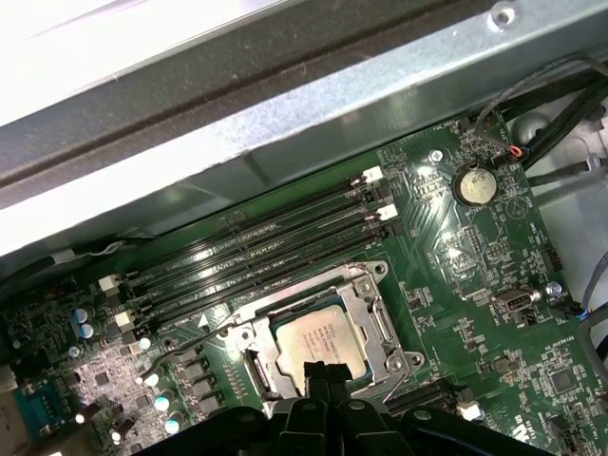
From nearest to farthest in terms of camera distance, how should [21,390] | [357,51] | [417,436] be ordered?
[357,51]
[417,436]
[21,390]

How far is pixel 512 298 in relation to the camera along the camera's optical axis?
0.655ft

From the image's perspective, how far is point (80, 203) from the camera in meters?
0.061

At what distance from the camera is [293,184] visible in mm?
207

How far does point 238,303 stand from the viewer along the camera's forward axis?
0.686ft

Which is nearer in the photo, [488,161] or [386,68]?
[386,68]

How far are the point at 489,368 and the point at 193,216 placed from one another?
186mm

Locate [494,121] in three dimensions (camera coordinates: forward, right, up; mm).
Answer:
(208, 106, 62)

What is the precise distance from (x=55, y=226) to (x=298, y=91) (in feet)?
0.151

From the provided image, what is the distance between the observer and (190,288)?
0.209m

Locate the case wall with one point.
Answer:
(313, 133)

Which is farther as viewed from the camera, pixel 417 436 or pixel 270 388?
pixel 270 388

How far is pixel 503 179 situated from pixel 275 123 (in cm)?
18.9

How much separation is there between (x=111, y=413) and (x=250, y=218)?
0.450 feet

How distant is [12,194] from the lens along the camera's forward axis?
2.37 inches

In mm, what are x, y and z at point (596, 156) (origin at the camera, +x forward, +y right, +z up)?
(222, 175, 46)

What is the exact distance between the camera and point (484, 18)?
0.060 meters

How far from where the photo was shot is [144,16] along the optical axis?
8.79 inches
